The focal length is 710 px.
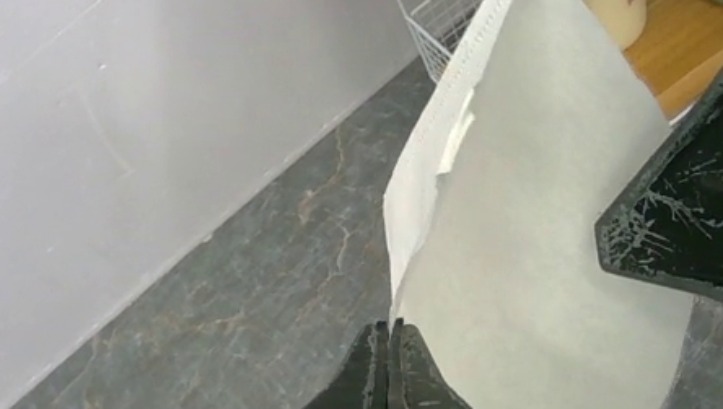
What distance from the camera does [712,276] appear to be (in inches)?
5.21

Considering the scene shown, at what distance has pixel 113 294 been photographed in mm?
669

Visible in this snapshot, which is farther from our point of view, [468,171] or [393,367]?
[468,171]

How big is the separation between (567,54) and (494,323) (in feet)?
0.19

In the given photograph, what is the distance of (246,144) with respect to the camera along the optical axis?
2.156ft

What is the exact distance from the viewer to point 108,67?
551mm

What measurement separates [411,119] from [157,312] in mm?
298

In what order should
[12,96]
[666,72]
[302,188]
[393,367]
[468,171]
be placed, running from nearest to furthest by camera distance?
[393,367] → [468,171] → [12,96] → [666,72] → [302,188]

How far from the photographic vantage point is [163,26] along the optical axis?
0.56 m

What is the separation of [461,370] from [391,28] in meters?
0.56

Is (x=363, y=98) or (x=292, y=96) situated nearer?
(x=292, y=96)

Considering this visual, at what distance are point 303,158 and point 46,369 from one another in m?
0.32

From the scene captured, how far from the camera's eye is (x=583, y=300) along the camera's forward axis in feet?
0.51

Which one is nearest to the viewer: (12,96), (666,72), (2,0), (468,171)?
(468,171)

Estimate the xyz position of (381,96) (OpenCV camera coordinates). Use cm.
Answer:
(2.1, -10.4, 69.4)

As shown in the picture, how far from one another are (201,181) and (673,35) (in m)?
0.43

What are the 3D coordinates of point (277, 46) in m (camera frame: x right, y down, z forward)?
(-0.071, -0.135, 0.618)

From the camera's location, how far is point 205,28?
0.58m

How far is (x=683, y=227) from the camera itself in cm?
13.5

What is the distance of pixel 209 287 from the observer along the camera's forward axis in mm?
653

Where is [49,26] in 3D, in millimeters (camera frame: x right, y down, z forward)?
(-218, -124, 513)

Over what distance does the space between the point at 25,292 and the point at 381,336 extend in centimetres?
57.0

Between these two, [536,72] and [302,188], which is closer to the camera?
[536,72]
